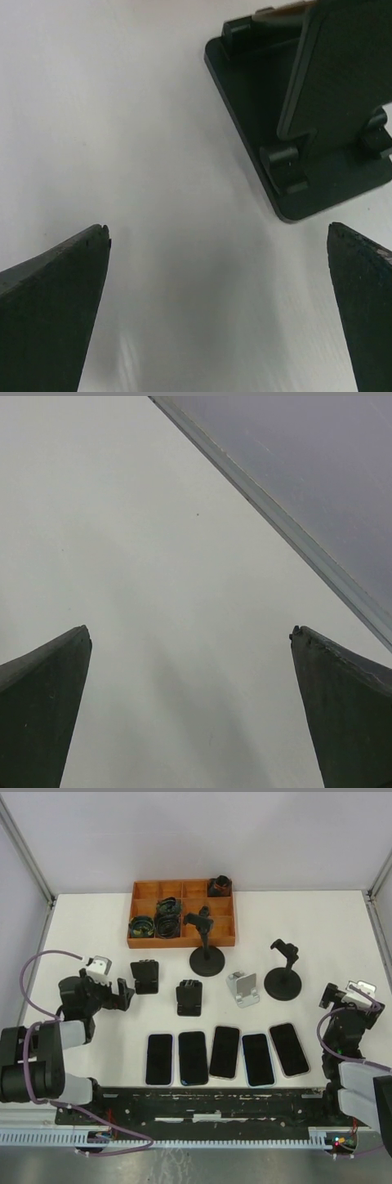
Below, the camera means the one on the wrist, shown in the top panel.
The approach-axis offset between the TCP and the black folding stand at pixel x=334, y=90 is 3.5 centimeters.
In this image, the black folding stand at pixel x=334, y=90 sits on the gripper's right.
